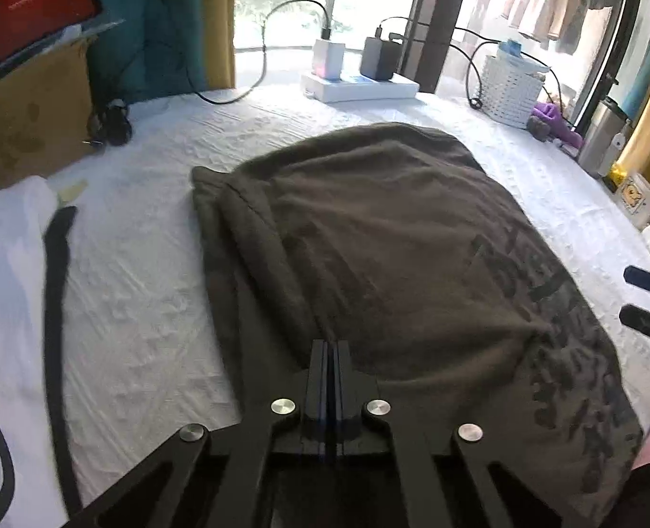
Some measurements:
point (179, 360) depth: 12.3 centimeters
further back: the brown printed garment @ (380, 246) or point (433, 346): the brown printed garment @ (380, 246)
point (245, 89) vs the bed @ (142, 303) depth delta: 20.8 centimeters
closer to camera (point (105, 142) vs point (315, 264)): point (315, 264)
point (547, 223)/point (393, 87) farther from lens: point (393, 87)
